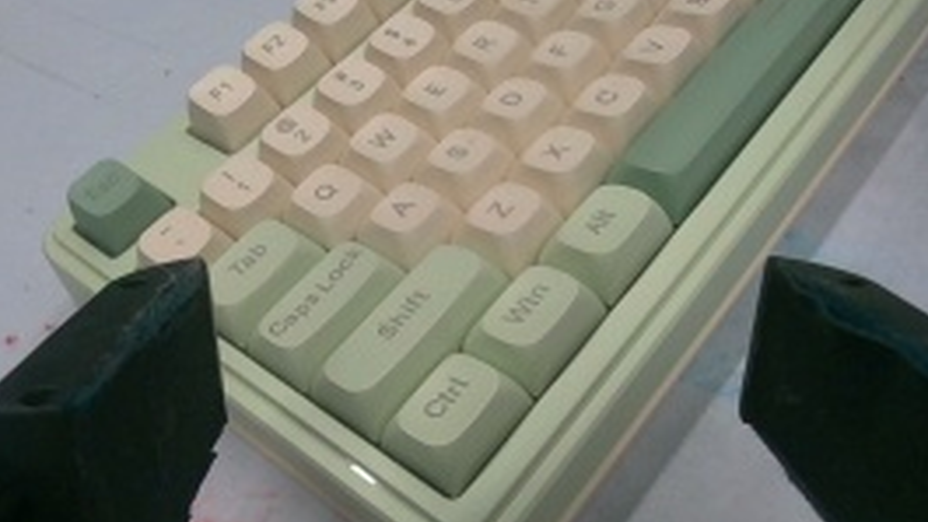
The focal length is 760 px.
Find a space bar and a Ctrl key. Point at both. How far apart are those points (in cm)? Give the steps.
Space bar: pixel (684, 148), depth ≈ 15.1 cm
Ctrl key: pixel (453, 425), depth ≈ 12.7 cm
Offset in the image plane ≈ 7.0 cm
Depth offset = 15.1 - 12.7 = 2.4 cm
Straight-line distance = sqrt(offset in the image plane^2 + depth offset^2) = sqrt(7.0^2 + 2.4^2) = 7.4 cm
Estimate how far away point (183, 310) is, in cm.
9.7
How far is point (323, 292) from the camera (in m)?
0.150
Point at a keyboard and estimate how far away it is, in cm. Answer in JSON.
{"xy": [485, 173], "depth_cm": 16.1}
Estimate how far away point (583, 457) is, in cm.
13.3
